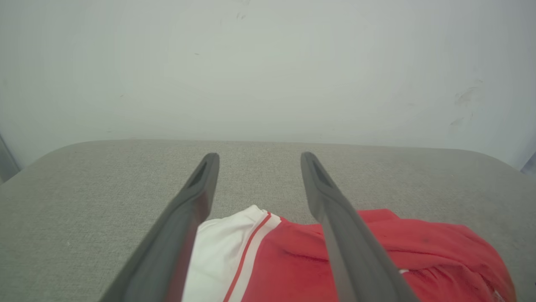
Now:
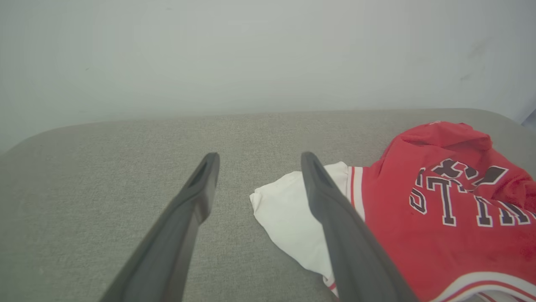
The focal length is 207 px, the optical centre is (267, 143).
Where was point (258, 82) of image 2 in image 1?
[265, 117]
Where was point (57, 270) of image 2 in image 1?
[81, 244]
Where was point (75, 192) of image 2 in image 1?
[103, 187]
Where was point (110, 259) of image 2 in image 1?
[128, 239]
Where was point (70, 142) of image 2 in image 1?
[101, 151]
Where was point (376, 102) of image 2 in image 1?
[371, 141]
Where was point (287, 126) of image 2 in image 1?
[287, 152]
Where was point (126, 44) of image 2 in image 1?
[159, 79]
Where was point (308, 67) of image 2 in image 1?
[309, 107]
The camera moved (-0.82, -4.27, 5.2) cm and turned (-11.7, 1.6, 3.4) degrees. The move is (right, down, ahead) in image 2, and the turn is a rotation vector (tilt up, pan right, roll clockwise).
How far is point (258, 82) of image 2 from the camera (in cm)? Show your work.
Same point in image 1: (265, 117)
Lens distortion: small
With the camera's turn undone = (265, 117) rotated by (11.7, -1.6, -3.4) degrees = (256, 73)
Disparity in y = 73 - 82 = -9 px, too small to triangulate
Estimated depth ~ 53.4 cm
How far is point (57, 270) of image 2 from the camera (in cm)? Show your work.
Same point in image 1: (81, 244)
Lens distortion: too large to triangulate
Estimated depth ~ 18.4 cm
